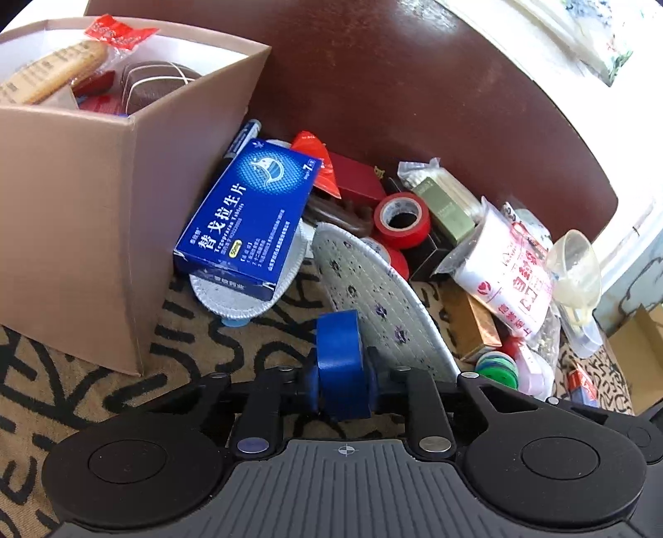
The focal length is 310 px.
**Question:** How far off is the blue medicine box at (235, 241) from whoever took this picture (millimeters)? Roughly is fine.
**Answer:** 151

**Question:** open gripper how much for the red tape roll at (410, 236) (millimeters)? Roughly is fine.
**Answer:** 46

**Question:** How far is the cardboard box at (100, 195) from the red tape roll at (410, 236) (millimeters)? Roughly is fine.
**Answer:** 222

